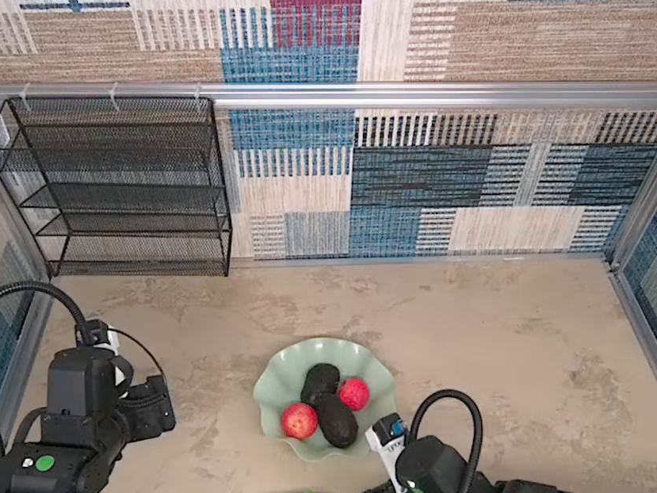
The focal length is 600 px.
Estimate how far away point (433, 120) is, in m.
1.04
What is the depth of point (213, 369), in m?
1.07
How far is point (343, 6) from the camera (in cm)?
87.9
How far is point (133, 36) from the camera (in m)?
0.90
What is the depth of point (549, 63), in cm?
95.6
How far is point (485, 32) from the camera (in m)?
0.91
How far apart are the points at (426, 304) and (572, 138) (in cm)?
39.2
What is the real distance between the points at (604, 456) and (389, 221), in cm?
57.9
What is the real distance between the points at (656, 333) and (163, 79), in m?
1.01
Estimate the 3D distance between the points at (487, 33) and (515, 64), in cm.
7.7
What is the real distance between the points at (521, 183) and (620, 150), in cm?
17.5
